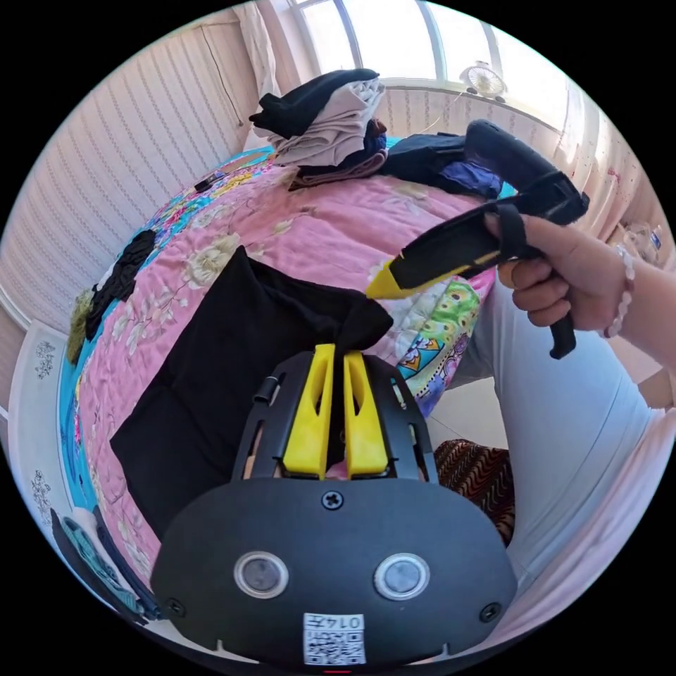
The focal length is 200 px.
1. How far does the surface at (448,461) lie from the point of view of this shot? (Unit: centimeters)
48.4 cm
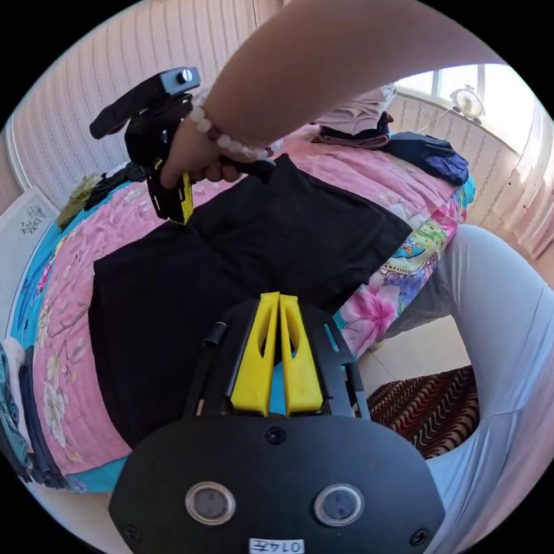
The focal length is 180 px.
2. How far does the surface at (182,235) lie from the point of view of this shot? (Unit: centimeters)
28.8 cm
